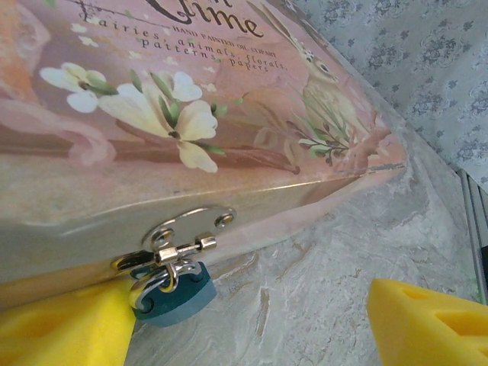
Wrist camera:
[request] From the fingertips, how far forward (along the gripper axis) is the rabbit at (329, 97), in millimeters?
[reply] Approx. 57 millimeters.
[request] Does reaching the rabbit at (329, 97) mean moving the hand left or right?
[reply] Right, judging by the image.
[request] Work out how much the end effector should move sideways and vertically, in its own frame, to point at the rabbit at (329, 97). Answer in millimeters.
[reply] You'd move 32 millimeters right and 51 millimeters up.
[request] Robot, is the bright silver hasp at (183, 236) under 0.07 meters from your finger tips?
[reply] Yes
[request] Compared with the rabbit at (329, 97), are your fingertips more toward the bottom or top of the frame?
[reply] The fingertips are nearer the bottom of the frame than the rabbit at (329, 97).
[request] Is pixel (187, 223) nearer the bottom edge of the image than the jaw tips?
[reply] No.
